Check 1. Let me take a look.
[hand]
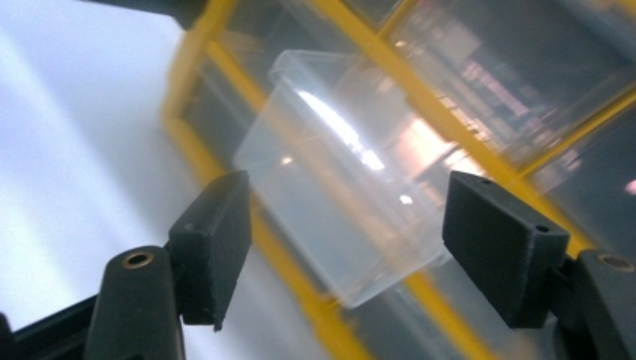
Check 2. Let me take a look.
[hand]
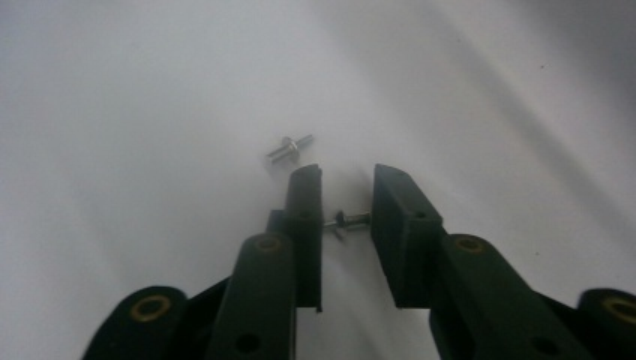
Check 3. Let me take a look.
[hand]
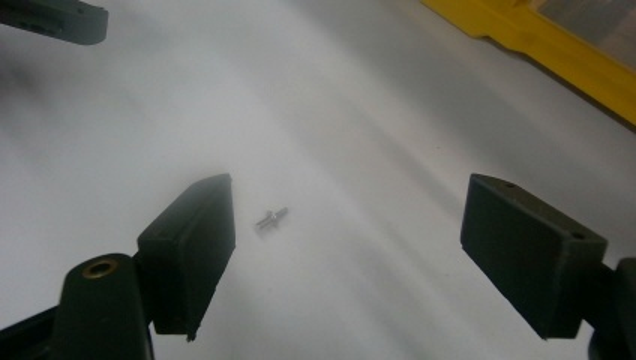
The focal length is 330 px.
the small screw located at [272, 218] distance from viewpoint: 0.170 m
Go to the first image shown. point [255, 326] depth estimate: 0.270 m
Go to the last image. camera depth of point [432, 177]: 0.174 m
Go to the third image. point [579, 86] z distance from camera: 0.177 m
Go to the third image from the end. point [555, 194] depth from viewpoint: 0.189 m
